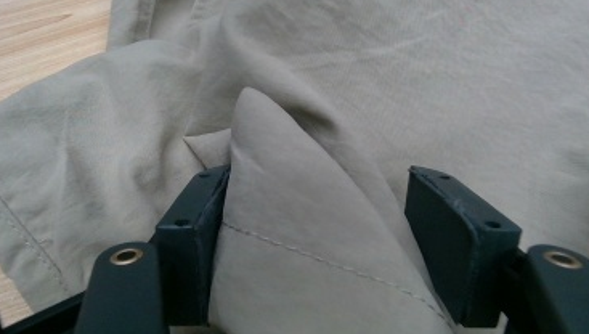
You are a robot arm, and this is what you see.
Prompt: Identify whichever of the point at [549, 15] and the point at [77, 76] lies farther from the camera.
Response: the point at [549, 15]

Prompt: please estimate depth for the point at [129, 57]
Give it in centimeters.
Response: 14.9 cm

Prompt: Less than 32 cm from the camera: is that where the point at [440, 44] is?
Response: yes

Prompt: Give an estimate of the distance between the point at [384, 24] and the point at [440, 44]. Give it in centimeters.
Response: 2.6 cm

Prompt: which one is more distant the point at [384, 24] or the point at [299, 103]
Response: the point at [384, 24]

